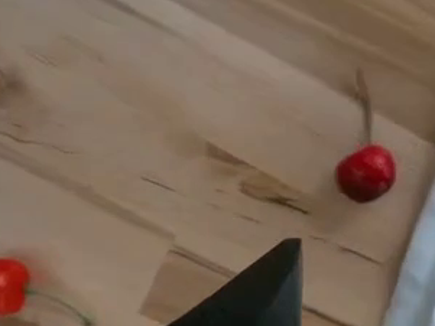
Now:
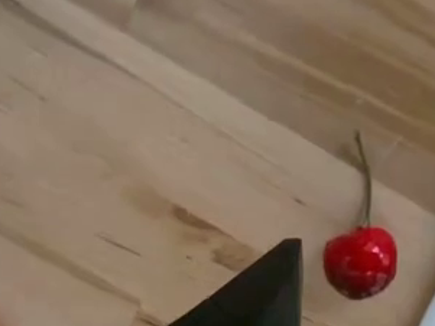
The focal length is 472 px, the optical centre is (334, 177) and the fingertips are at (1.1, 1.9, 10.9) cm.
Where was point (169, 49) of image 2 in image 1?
[208, 13]
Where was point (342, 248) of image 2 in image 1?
[351, 163]
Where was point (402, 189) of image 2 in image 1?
[394, 118]
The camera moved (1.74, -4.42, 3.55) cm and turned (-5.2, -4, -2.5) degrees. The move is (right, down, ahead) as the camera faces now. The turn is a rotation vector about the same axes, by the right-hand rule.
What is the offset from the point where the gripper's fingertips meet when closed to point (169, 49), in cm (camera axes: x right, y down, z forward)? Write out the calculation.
Match in image 1: (208, 13)
Lens distortion: small
Corrected for the turn = (208, 13) rotated by (5.2, 4, 2.5) degrees = (247, -38)
Parallax in y = -38 - 49 = -87 px
Pixels from centre = -38 - 177 = -215 px
Depth = (focal length * move down - pixels from centre * move ahead) / parallax = (472 * (-4.42) - (-215) * 3.55) / (-87) = (-2086.24 - (-763.25)) / (-87) = -1322.99 / (-87) = 15.2 cm
Right of the camera = (x - centre x) * depth / focal length = (169 - 334) * 15.2 / 472 = -5.3 cm
Down from the camera = (y - centre y) * depth / focal length = (49 - 177) * 15.2 / 472 = -4.1 cm
Offset = (right, down, depth) - fingertips = (-5.3, -4.1, 15.2) - (1.1, 1.9, 10.9) = (-6.4, -6.0, 4.3) cm
If I closed now, would that point be between the fingertips? no
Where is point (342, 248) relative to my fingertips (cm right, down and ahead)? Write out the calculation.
Match in image 1: (351, 163)
Lens distortion: small
Corrected for the turn = (351, 163) rotated by (5.2, 4, 2.5) degrees = (386, 121)
Parallax in y = 121 - 248 = -127 px
Pixels from centre = 121 - 177 = -56 px
Depth = (focal length * move down - pixels from centre * move ahead) / parallax = (472 * (-4.42) - (-56) * 3.55) / (-127) = (-2086.24 - (-198.8)) / (-127) = -1887.44 / (-127) = 14.9 cm
Right of the camera = (x - centre x) * depth / focal length = (342 - 334) * 14.9 / 472 = 0.3 cm
Down from the camera = (y - centre y) * depth / focal length = (248 - 177) * 14.9 / 472 = 2.2 cm
Offset = (right, down, depth) - fingertips = (0.3, 2.2, 14.9) - (1.1, 1.9, 10.9) = (-0.8, 0.3, 4.0) cm
If I closed now, would that point be between the fingertips? no
